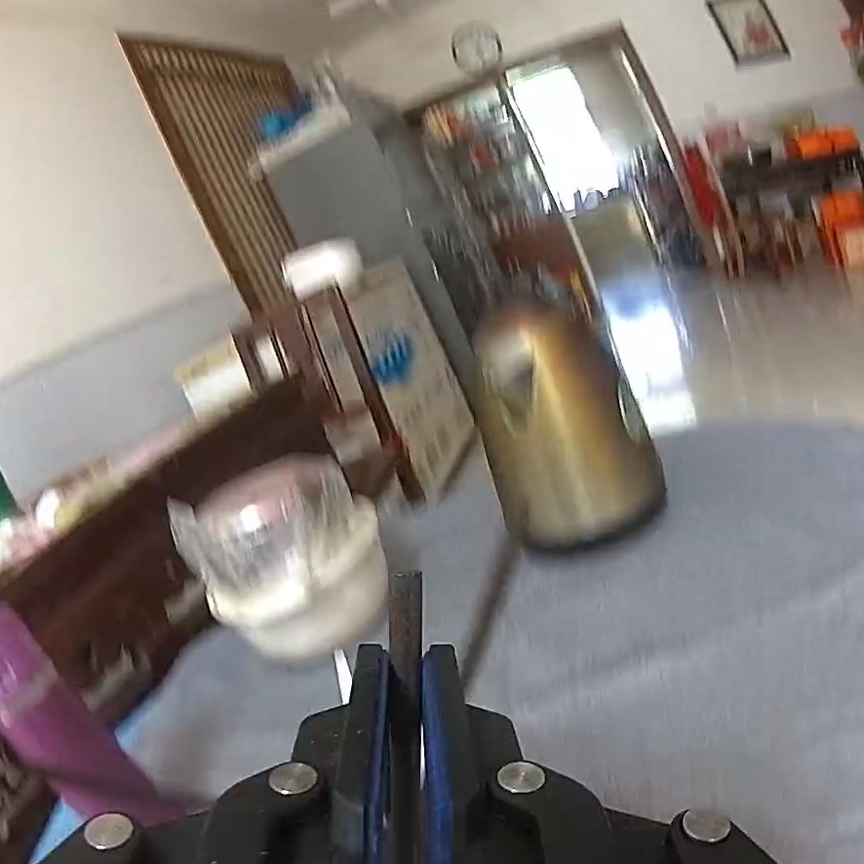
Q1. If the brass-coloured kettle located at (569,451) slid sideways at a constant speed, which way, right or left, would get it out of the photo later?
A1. left

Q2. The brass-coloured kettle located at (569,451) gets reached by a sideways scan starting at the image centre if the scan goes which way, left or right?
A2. right

